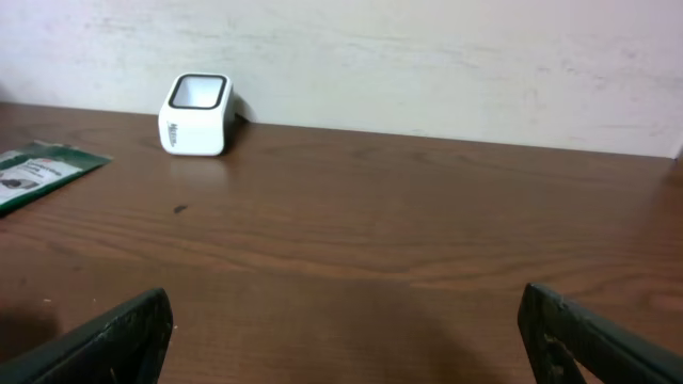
### How far does the camera sit from the surface at x=371, y=184 (inches)? Tell me briefly.
Estimated at 18.3 in.

### How far does the surface at x=428, y=113 lie from the point of view of this shot (inches)? Answer in a sentence.
It's about 23.1 in away.

### distance from camera to the surface at x=499, y=45 (inches)? Answer in a sentence.
It's 20.6 in away.

